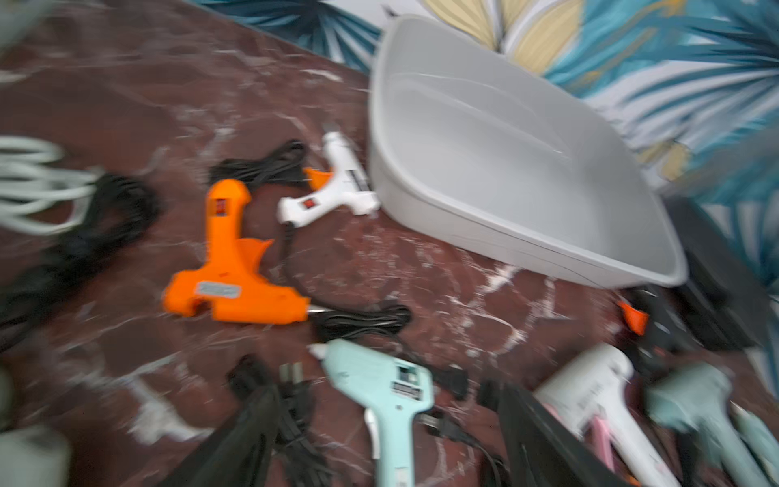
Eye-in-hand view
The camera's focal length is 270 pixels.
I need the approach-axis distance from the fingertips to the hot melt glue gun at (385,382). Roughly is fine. 9 cm
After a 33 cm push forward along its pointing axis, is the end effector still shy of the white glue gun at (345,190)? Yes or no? No
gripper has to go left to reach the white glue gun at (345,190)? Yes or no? Yes
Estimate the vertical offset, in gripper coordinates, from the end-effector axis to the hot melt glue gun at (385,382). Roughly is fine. Down 11 cm
